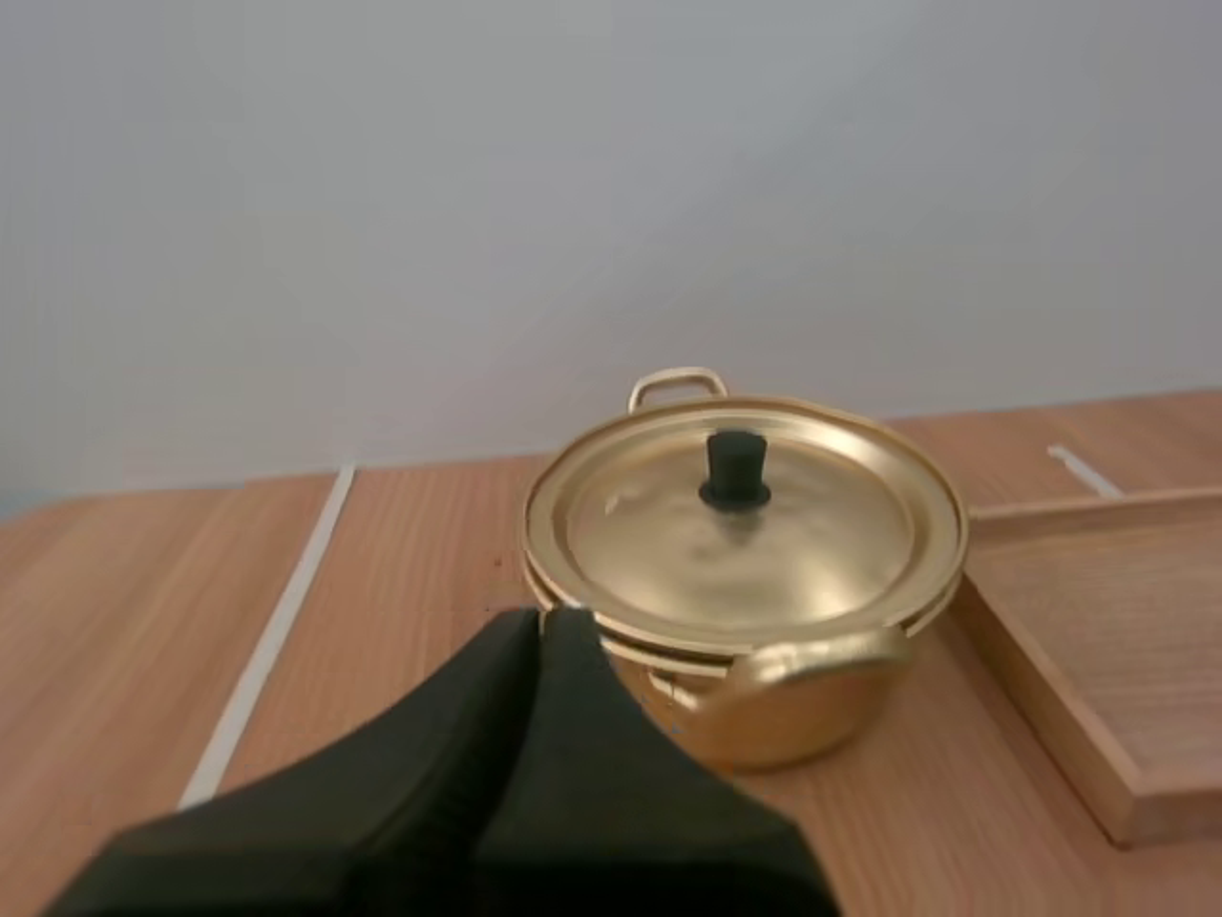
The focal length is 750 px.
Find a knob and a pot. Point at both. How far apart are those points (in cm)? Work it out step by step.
Knob: at (736, 470), depth ≈ 27.3 cm
Pot: at (762, 661), depth ≈ 19.9 cm
Offset across the image ≈ 5.0 cm
Depth offset = 27.3 - 19.9 = 7.4 cm
Total distance = sqrt(offset across the image^2 + depth offset^2) = sqrt(5.0^2 + 7.4^2) = 8.9 cm
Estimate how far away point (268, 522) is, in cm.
44.0
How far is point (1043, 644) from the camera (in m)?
0.30
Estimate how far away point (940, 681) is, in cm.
30.0
